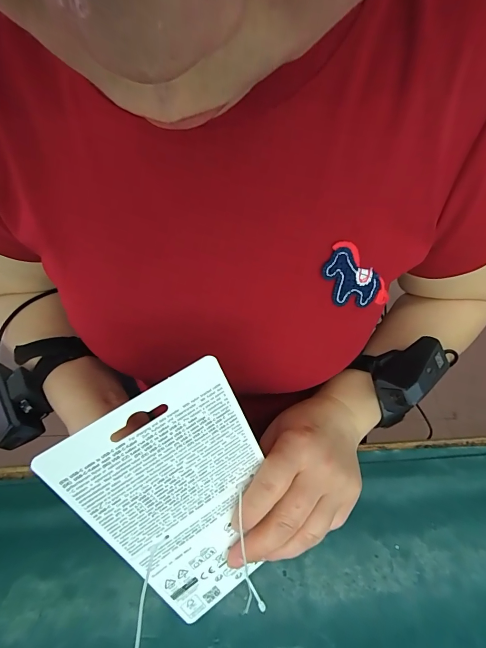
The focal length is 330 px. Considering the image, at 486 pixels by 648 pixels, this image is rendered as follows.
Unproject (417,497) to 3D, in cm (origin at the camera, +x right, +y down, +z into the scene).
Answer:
(14.6, 14.6, 27.3)

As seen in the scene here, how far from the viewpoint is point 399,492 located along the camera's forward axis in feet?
0.901

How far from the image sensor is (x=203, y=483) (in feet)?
0.643

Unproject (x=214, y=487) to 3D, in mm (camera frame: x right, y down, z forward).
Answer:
(-18, 103, 202)

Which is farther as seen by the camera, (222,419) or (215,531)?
(215,531)

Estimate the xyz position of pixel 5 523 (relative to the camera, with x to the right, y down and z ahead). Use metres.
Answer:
(-0.193, 0.162, 0.258)

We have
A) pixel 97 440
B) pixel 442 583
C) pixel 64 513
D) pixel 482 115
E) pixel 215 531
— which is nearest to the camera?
pixel 97 440

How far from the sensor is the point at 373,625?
22.7cm

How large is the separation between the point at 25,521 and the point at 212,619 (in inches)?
6.54

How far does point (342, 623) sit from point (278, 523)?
0.102m

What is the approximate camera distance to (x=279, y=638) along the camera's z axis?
220 mm

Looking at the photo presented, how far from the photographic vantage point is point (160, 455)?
17.7 centimetres

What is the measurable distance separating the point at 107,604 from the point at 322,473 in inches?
7.35

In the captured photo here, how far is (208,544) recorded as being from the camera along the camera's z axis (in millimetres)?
213

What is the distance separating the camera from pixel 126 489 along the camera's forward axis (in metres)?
0.174

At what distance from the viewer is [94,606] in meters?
0.232

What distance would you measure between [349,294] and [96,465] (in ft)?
0.570

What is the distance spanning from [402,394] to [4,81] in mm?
316

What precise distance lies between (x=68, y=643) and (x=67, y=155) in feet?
1.054

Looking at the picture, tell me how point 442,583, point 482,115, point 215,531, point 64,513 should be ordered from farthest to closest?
1. point 64,513
2. point 442,583
3. point 215,531
4. point 482,115

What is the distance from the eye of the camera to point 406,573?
0.242m

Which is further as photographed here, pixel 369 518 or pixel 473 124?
pixel 369 518

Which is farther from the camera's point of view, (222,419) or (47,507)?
(47,507)
